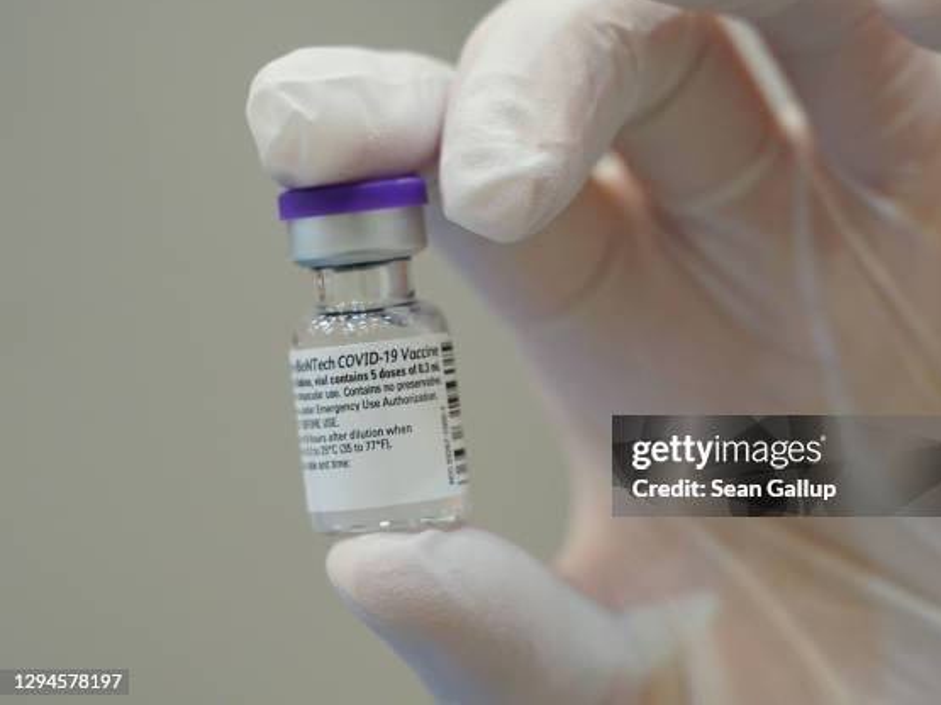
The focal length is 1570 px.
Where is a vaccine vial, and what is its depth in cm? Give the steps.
Location: (373, 366)
Opposite edges: (350, 183), (390, 529)
Apparent span = √((390 - 350)² + (529 - 183)²) = 348 px
Actual span ≈ 3.5 cm
Depth = focal length · actual span / apparent span = 1570 · 3.5 / 348 = 15.8 cm
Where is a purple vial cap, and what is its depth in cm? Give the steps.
Location: (353, 197)
Opposite edges: (278, 205), (424, 188)
Apparent span = √((424 - 278)² + (205 - 188)²) = 147 px
Actual span ≈ 1.5 cm
Depth = focal length · actual span / apparent span = 1570 · 1.5 / 147 = 16.0 cm
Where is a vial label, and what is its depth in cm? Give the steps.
Location: (378, 422)
Opposite edges: (367, 507), (390, 341)
Apparent span = √((390 - 367)² + (507 - 341)²) = 168 px
Actual span ≈ 1.7 cm
Depth = focal length · actual span / apparent span = 1570 · 1.7 / 168 = 15.9 cm
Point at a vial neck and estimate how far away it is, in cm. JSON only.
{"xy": [363, 287], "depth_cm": 16.8}
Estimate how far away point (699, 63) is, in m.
0.19
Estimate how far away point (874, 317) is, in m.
0.20
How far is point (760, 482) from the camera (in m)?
0.18
